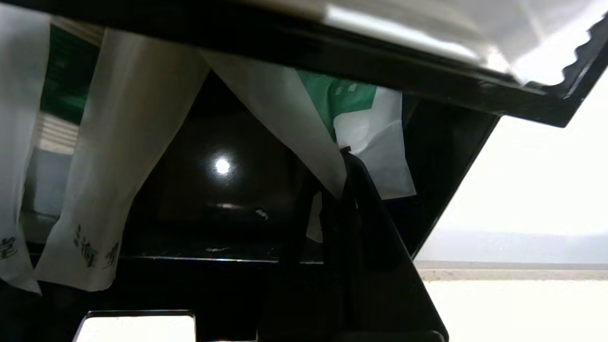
Looking through the camera, the spot at (227, 247) is about 17.1 cm away.
Along the optical axis, the spot at (601, 292) is offset behind the spot at (408, 131) by 17.1 cm.
The spot at (601, 292) lies at a distance from the spot at (227, 247) of about 34.5 cm.
Weighing the spot at (542, 67) against the spot at (10, 190) for camera distance, the nearer is the spot at (542, 67).
In this photo, of the spot at (582, 320) and the spot at (376, 58), the one closer to the camera is the spot at (376, 58).
The spot at (408, 131) lies at a distance from the spot at (376, 58) of about 6.8 cm.
